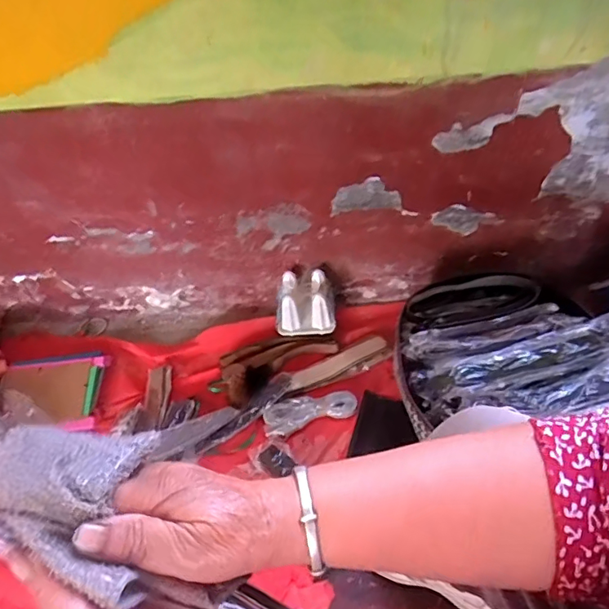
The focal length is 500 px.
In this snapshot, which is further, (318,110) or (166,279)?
(166,279)

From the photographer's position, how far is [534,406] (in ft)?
2.34

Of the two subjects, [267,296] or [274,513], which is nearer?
[274,513]

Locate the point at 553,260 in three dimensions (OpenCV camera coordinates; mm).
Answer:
(531, -93, 1055)

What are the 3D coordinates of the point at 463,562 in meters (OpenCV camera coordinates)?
(0.090, 0.146, 0.280)

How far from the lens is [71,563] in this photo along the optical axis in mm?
232

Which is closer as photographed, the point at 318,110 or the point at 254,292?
the point at 318,110

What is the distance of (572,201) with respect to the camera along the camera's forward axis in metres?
0.97

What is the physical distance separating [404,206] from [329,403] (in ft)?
1.35

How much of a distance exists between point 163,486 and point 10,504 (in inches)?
2.87

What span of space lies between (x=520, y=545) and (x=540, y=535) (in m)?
0.01

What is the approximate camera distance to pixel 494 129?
0.87m

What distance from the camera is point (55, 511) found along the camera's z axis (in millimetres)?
243

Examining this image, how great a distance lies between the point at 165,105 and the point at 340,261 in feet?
1.51

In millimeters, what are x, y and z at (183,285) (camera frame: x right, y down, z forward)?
(-277, -44, 1131)

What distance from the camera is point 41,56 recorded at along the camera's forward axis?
2.615 ft

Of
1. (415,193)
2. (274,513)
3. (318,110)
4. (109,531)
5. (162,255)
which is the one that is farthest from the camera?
(162,255)

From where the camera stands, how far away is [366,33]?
0.77 meters

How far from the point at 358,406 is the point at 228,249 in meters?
0.43

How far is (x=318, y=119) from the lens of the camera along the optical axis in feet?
2.84

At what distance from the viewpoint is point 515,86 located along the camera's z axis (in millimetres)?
811

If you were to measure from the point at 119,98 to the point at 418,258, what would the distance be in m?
0.65

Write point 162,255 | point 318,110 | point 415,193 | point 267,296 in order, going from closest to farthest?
point 318,110
point 415,193
point 162,255
point 267,296
